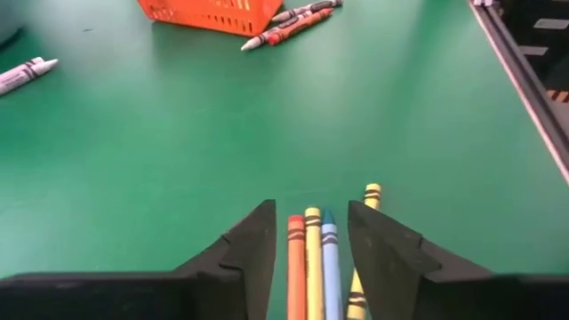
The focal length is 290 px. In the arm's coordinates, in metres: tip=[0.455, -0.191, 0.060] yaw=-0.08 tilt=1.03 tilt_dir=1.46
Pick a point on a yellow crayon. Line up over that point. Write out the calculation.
Yellow crayon: at (313, 218)
Going straight down, the gripper lands at: (301, 261)
Gap right in the picture ≈ 0.007 m
Gap up in the picture ≈ 0.024 m
Picture right, in the arm's axes = (cos(yaw), sin(yaw)) = (cos(-0.08), sin(-0.08)) = (0.997, -0.080)
Picture up, in the arm's axes = (-sin(yaw), cos(yaw)) = (0.080, 0.997)
Move = gap right × picture right + gap up × picture up = 0.007 × (0.997, -0.080) + 0.024 × (0.080, 0.997) = (0.009, 0.023) m
New position = tip + move = (0.455, -0.191) + (0.009, 0.023) = (0.464, -0.168) m
Distance to move = √(0.009² + 0.023²) = 0.025 m
Lined up before the move (within 0.02 m)? 0.025 ≥ 0.02, so no
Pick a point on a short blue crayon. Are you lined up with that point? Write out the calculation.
Short blue crayon: at (332, 287)
Going straight down, the gripper lands at: (301, 261)
Gap right in the picture ≈ 0.014 m
Gap up in the picture ≈ -0.014 m
Picture right, in the arm's axes = (cos(yaw), sin(yaw)) = (cos(-0.08), sin(-0.08)) = (0.997, -0.080)
Picture up, in the arm's axes = (-sin(yaw), cos(yaw)) = (0.080, 0.997)
Move = gap right × picture right + gap up × picture up = 0.014 × (0.997, -0.080) + (-0.014) × (0.080, 0.997) = (0.013, -0.015) m
New position = tip + move = (0.455, -0.191) + (0.013, -0.015) = (0.468, -0.206) m
Distance to move = √(0.013² + (-0.015)²) = 0.01985 m
Lined up (within 0.02 m)? 0.01985 < 0.02, so yes
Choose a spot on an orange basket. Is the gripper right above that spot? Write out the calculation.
Orange basket: at (240, 17)
Going straight down, the gripper lands at: (301, 261)
Gap right in the picture ≈ -0.052 m
Gap up in the picture ≈ 0.219 m
Picture right, in the arm's axes = (cos(yaw), sin(yaw)) = (cos(-0.08), sin(-0.08)) = (0.997, -0.080)
Picture up, in the arm's axes = (-sin(yaw), cos(yaw)) = (0.080, 0.997)
Move = gap right × picture right + gap up × picture up = -0.052 × (0.997, -0.080) + 0.219 × (0.080, 0.997) = (-0.034, 0.223) m
New position = tip + move = (0.455, -0.191) + (-0.034, 0.223) = (0.421, 0.032) m
Distance to move = √((-0.034)² + 0.223²) = 0.226 m
Lined up (within 0.02 m)? 0.226 ≥ 0.02, so no
